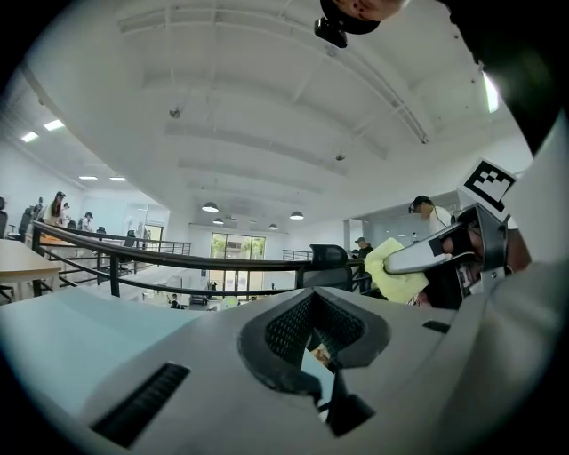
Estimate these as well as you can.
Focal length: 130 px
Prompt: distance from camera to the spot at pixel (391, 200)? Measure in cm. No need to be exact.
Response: 303

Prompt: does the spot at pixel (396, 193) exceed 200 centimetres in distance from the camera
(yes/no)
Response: Yes

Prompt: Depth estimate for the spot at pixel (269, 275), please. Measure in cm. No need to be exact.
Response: 596

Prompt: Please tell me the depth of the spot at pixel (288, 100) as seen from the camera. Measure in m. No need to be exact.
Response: 2.00

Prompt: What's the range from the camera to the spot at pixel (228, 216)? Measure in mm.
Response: 6516

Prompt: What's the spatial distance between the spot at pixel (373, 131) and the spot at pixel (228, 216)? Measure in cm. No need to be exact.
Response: 665

